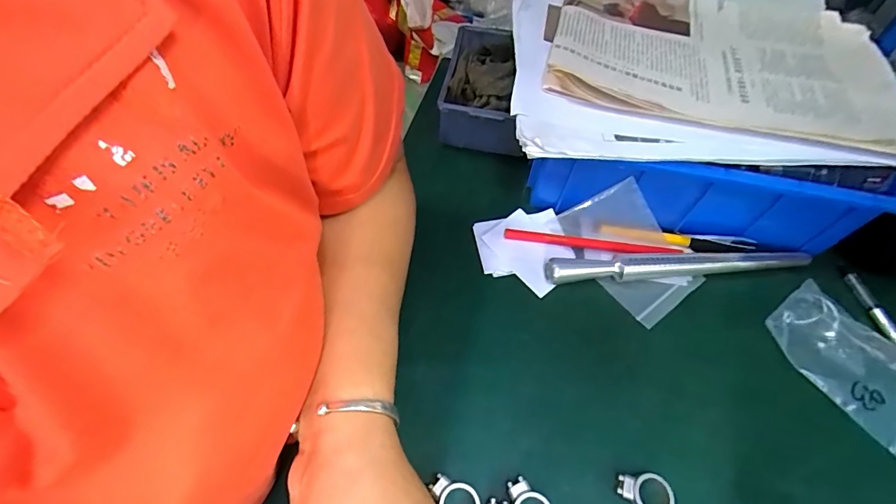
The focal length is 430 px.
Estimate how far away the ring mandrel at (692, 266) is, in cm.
36.5
